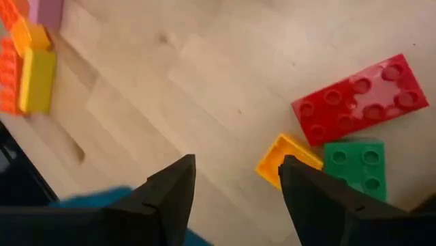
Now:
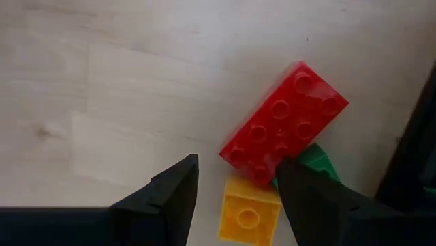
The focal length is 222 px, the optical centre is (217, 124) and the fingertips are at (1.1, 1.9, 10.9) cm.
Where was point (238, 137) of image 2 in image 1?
[314, 94]
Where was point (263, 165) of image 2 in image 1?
[323, 125]
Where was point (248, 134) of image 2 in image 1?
[324, 94]
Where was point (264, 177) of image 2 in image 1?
[319, 134]
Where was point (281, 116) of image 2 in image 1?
[361, 91]
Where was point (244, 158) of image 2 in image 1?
[309, 114]
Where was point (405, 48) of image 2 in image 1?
out of view
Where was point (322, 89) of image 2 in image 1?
[408, 81]
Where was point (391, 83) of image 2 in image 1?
out of view
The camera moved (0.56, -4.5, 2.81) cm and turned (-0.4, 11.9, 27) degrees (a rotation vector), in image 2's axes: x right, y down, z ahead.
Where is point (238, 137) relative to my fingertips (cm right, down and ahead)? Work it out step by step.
Same point in image 1: (314, 94)
Lens distortion: small
Without the rotation = (314, 94) rotated by (0.4, -11.9, -27) degrees = (242, 66)
Disparity in y = 66 − 137 = -71 px
Pixels from centre = 66 − 124 = -58 px
Depth = (focal length × move down − pixels from centre × move ahead) / disparity = (222 × (-4.5) − (-58) × 2.81) / (-71) = (-999 − (-162.98)) / (-71) = -836.02 / (-71) = 11.8 cm
Right of the camera = (x − centre x) × depth / focal length = (238 − 217) × 11.8 / 222 = 1.1 cm
Down from the camera = (y − centre y) × depth / focal length = (137 − 124) × 11.8 / 222 = 0.7 cm
Offset = (right, down, depth) − fingertips = (1.1, 0.7, 11.8) − (1.1, 1.9, 10.9) = (0.0, -1.2, 0.9) cm
Between the fingers? maybe
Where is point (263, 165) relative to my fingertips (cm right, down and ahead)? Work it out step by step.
Same point in image 1: (323, 125)
Lens distortion: small
Without the rotation = (323, 125) rotated by (0.4, -11.9, -27) degrees = (262, 89)
Disparity in y = 89 − 165 = -76 px
Pixels from centre = 89 − 124 = -35 px
Depth = (focal length × move down − pixels from centre × move ahead) / disparity = (222 × (-4.5) − (-35) × 2.81) / (-76) = (-999 − (-98.35)) / (-76) = -900.65 / (-76) = 11.9 cm
Right of the camera = (x − centre x) × depth / focal length = (263 − 217) × 11.9 / 222 = 2.5 cm
Down from the camera = (y − centre y) × depth / focal length = (165 − 124) × 11.9 / 222 = 2.2 cm
Offset = (right, down, depth) − fingertips = (2.5, 2.2, 11.9) − (1.1, 1.9, 10.9) = (1.4, 0.3, 1.0) cm
Between the fingers? maybe
